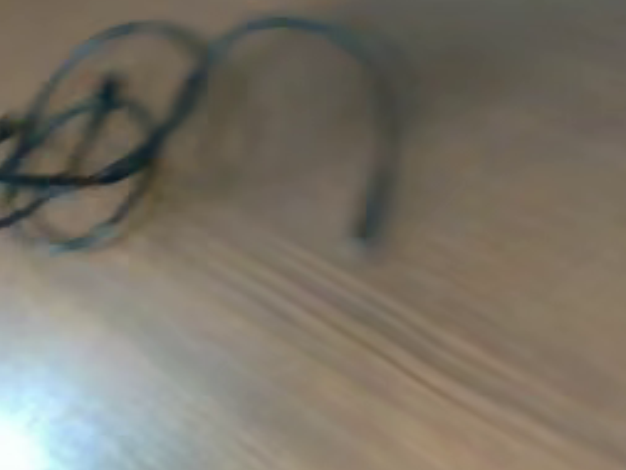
3D distance between the spot at (275, 288) and the spot at (275, 377) = 4.9 cm
the spot at (374, 310) to the spot at (162, 43) dist = 26.5 cm
camera-nearest of the spot at (129, 127) and the spot at (275, 377) = The spot at (275, 377)
the spot at (275, 288) depth value = 44.6 cm
straight-line distance the spot at (295, 305) to the spot at (129, 127) = 19.4 cm
the spot at (374, 310) depth from viewpoint = 41.1 cm
the spot at (295, 305) depth from viewpoint = 43.5 cm
